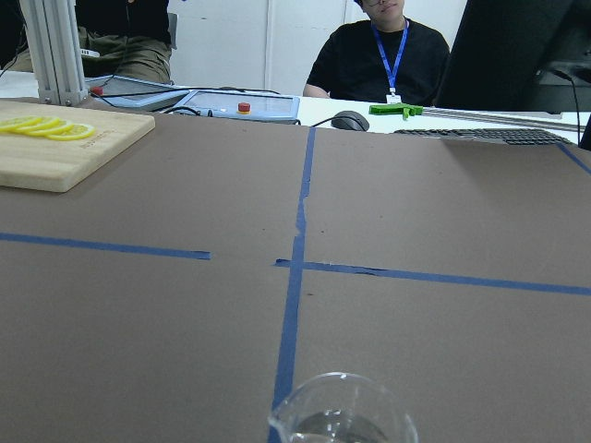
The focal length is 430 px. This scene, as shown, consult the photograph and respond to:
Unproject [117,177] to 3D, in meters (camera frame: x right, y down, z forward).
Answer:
(-0.197, -0.047, 0.470)

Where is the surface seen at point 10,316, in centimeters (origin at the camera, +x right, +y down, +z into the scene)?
(-18.5, 6.2, 27.5)

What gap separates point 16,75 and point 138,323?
139.5 cm

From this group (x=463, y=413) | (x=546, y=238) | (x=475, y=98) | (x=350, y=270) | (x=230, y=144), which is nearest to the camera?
(x=463, y=413)

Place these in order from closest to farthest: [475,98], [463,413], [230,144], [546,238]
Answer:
1. [463,413]
2. [546,238]
3. [230,144]
4. [475,98]

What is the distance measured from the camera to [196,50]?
2450 millimetres

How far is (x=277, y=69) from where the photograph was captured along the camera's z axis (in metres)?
2.497

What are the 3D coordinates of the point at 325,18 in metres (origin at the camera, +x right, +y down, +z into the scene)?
(0.160, -1.114, 2.363)

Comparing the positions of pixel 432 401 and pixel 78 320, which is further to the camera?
pixel 78 320

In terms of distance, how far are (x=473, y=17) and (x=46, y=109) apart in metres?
0.654

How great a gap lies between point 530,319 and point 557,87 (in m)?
0.631

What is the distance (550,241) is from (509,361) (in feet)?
0.649

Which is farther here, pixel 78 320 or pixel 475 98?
pixel 475 98

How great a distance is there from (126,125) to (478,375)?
1.693 ft

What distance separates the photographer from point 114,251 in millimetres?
348

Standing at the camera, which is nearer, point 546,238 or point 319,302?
point 319,302

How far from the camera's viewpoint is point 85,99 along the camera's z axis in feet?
2.232

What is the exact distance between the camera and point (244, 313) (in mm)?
295

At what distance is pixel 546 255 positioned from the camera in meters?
0.395

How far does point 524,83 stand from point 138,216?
0.690 m

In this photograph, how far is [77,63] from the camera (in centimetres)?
65.1

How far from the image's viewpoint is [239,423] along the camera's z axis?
22.1 cm

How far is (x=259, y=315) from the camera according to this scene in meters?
0.294
